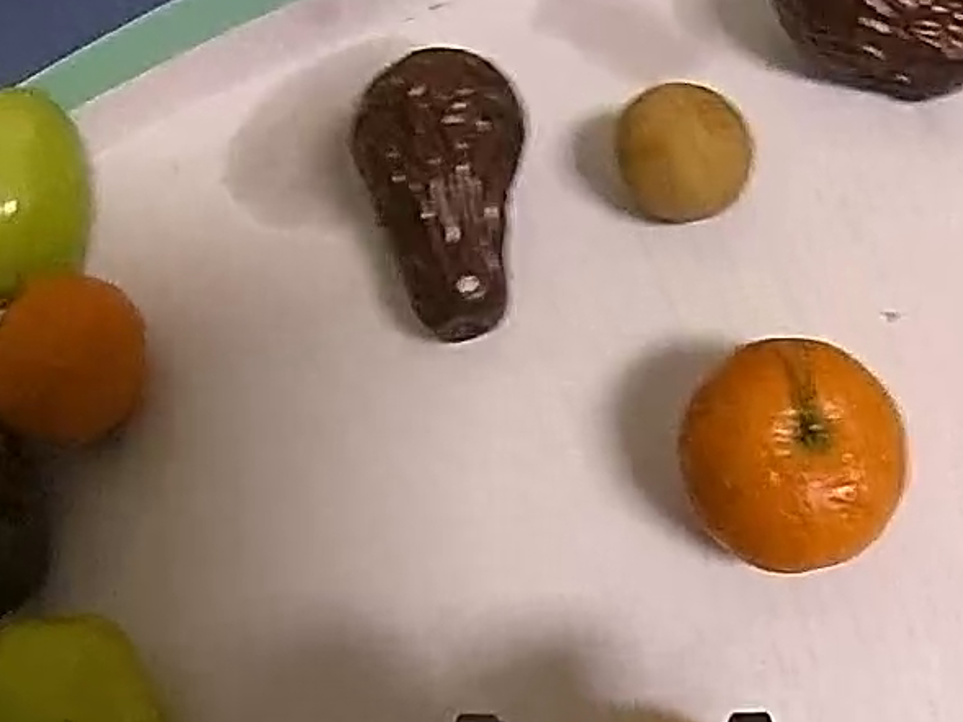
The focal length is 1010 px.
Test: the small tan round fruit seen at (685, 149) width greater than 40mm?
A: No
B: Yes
A
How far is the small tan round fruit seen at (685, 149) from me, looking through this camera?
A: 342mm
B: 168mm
B
